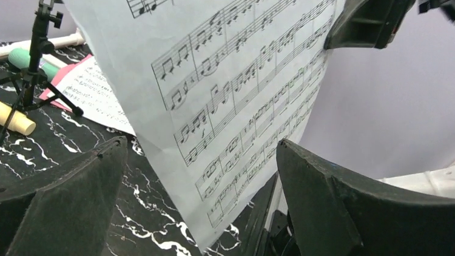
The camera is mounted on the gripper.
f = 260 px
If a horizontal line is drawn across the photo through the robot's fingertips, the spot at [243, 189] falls below it.
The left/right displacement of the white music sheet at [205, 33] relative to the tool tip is 0.1 in right.
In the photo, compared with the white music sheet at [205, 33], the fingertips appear lower.
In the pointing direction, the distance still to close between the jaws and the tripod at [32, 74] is 9.5 in.
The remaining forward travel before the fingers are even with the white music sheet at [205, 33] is 0.8 in.
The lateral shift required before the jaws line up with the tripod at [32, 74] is 11.2 in left.
